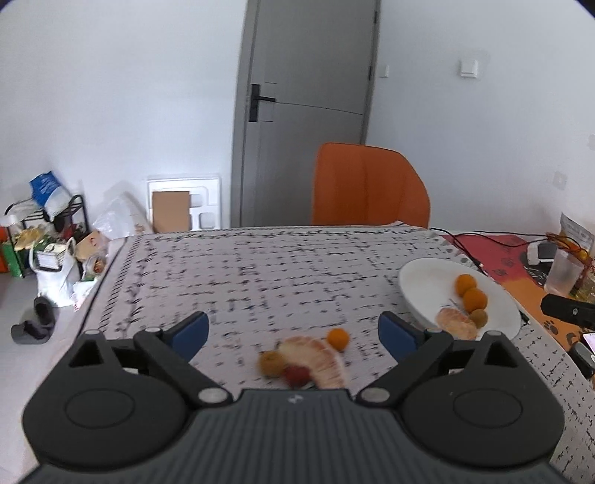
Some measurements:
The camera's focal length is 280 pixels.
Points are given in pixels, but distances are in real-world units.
How much distance lies between the point at column 483, row 319 and the point at column 346, row 142, point to point? A rough figure will do. -> Around 5 ft.
Please tell me the depth of the point at column 455, row 220 as seen from the camera. A rough figure will do. -> Around 4 ft.
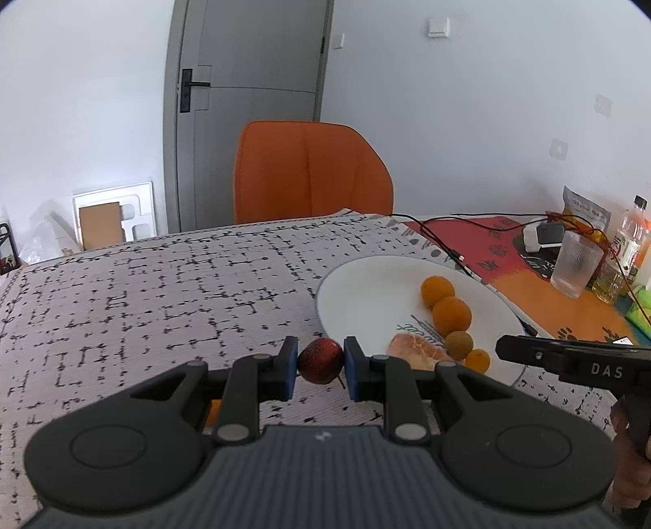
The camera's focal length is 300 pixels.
How much distance lies between the point at column 395, row 110 and the point at column 372, row 298, point to point? A rough figure will do. -> Around 4 ft.
Please tell me the depth of the point at column 395, row 110 as seen from the camera. A rough figure will do. -> Around 4 ft.
